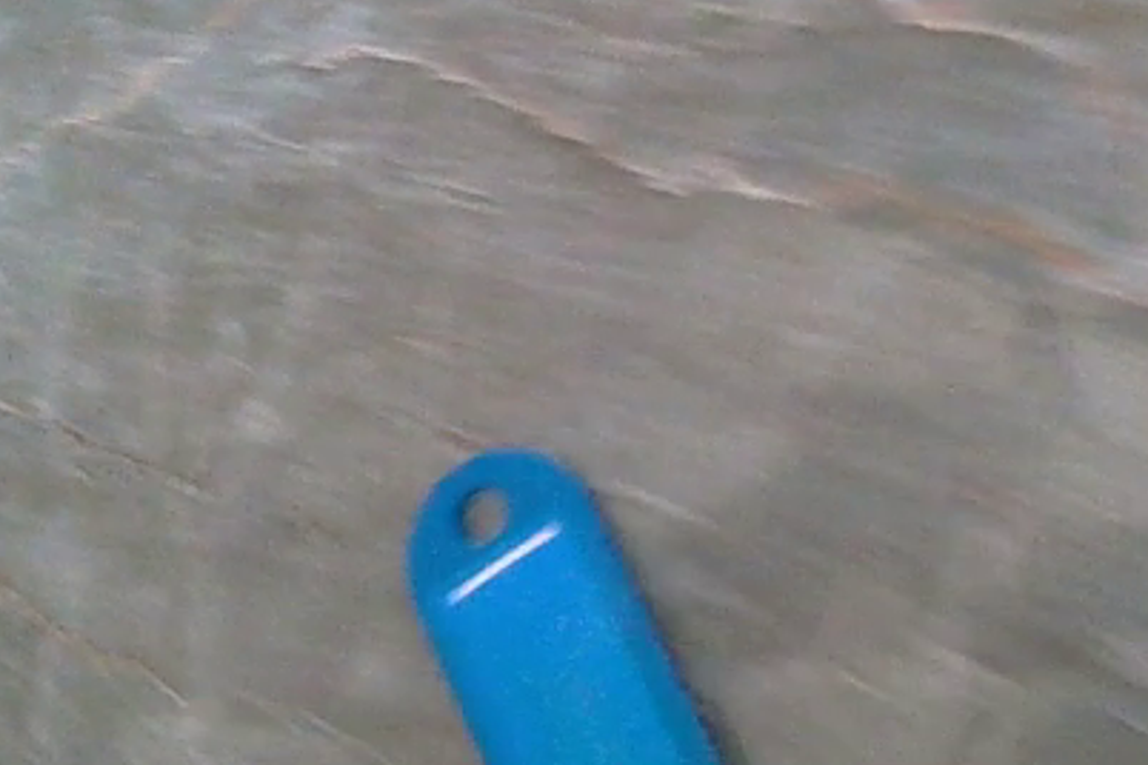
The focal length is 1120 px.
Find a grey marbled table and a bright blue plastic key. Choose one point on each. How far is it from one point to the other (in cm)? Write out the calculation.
Grey marbled table: at (1103, 278), depth ≈ 9.6 cm
Bright blue plastic key: at (561, 663), depth ≈ 10.0 cm
Gap in the image plane ≈ 5.8 cm
Depth gap = 10.0 − 9.6 = 0.4 cm
Straight-line distance = √(gap in the image plane² + depth gap²) = √(5.8² + 0.4²) = 5.8 cm
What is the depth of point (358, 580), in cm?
12.1
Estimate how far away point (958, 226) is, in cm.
10.1
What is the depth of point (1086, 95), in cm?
9.8
